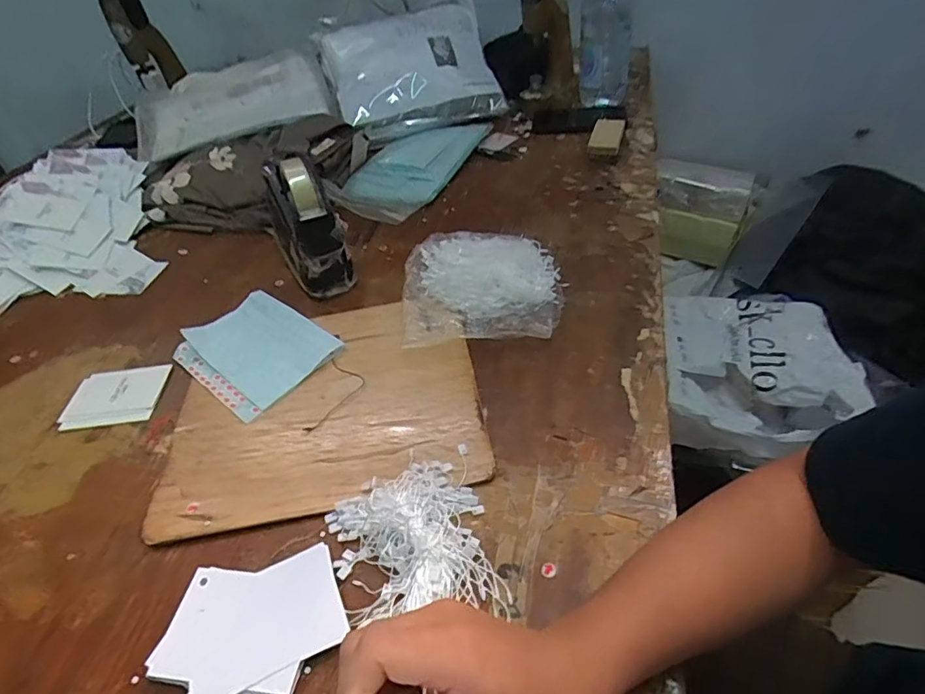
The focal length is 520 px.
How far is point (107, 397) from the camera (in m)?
0.532
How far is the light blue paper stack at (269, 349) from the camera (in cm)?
55.7
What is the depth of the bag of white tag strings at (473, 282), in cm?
57.6
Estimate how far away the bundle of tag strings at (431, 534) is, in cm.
38.4
